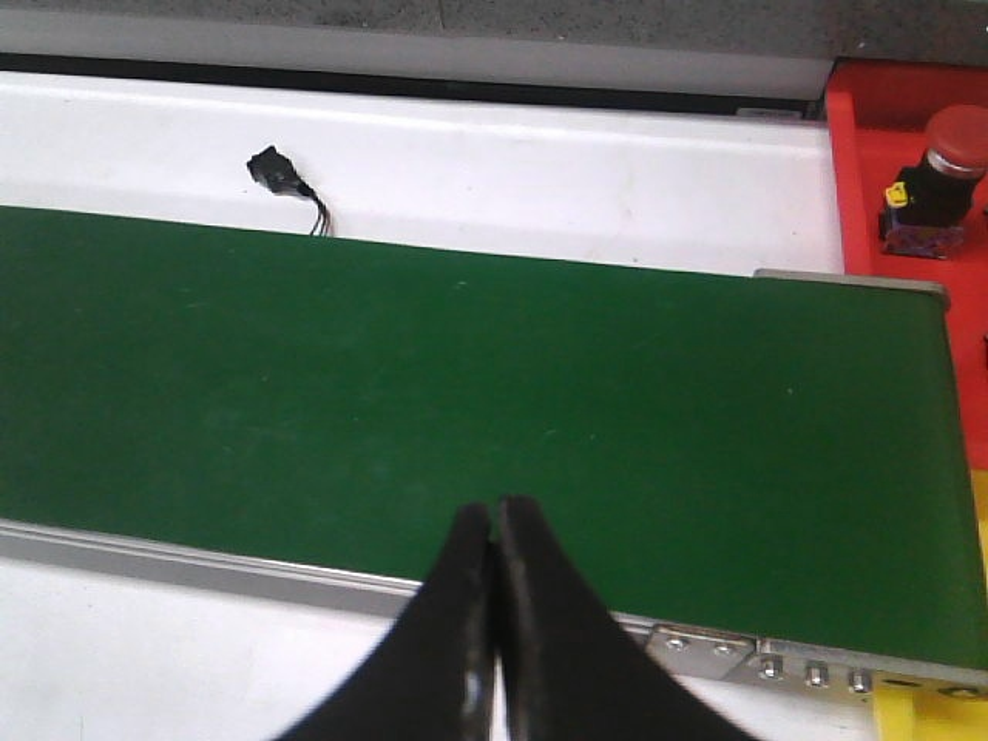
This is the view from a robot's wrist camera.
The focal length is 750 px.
Query: Left or right: which direction should I push the red-capped button seen at (959, 127) to close its gap with the photo's centre line?
Result: Left.
Query: To tow the red tray seen at (880, 101) closer to the centre of the photo, which side of it should the rope be tied to, right or left?
Result: Left.
